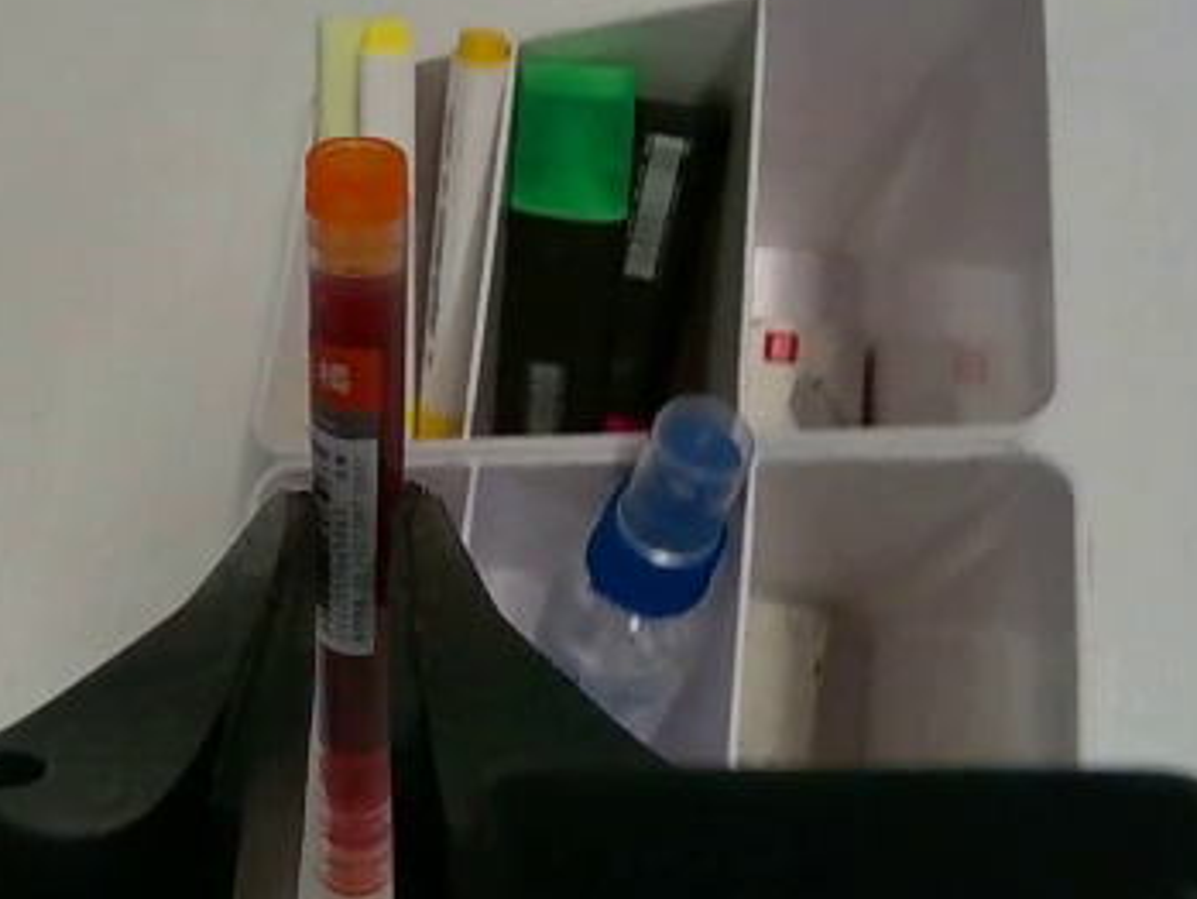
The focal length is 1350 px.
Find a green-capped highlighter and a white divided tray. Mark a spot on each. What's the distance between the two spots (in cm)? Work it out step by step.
Green-capped highlighter: at (571, 169), depth ≈ 29.0 cm
White divided tray: at (883, 97), depth ≈ 29.1 cm
Gap in the image plane ≈ 7.0 cm
Depth gap = 29.1 − 29.0 = 0.1 cm
Total distance = √(gap in the image plane² + depth gap²) = √(7.0² + 0.1²) = 7.0 cm
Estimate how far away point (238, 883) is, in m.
0.074
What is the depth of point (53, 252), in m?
0.389
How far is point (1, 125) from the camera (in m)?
0.406
